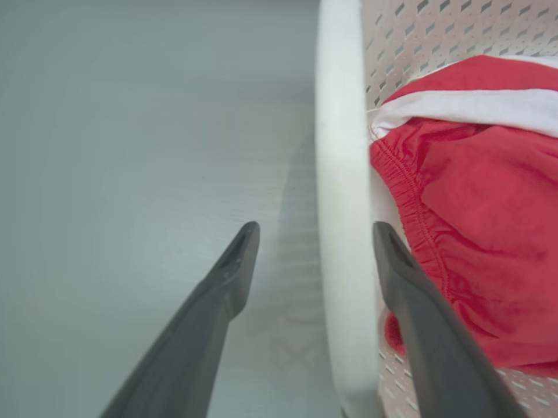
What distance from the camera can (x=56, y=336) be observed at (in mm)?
231

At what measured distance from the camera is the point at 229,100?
0.867ft

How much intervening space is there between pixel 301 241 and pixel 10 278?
233 mm

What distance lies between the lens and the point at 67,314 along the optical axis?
23.4 cm

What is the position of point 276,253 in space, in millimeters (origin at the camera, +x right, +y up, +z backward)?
(-1, -38, -242)

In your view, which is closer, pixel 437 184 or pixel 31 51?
pixel 437 184

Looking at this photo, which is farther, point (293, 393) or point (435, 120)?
point (293, 393)

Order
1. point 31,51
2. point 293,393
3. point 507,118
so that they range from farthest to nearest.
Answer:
1. point 31,51
2. point 293,393
3. point 507,118

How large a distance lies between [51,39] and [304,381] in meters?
0.378

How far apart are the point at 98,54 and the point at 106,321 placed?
0.767ft

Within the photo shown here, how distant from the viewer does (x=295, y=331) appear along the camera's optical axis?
22.9 cm

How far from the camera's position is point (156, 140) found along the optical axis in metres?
0.259

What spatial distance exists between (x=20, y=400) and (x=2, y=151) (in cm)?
20.2

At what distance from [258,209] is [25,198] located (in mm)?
190

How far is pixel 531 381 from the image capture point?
0.444ft

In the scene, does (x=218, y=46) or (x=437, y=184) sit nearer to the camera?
(x=437, y=184)

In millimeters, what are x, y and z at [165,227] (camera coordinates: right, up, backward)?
(-93, -15, -246)

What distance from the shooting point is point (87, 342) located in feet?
0.758

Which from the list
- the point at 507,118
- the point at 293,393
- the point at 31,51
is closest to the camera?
the point at 507,118

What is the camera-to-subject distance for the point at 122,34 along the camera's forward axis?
0.911ft

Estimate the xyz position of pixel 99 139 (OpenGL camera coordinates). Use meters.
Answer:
(-0.151, 0.059, -0.259)

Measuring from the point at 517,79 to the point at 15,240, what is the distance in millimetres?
375

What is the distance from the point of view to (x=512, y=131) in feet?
0.457
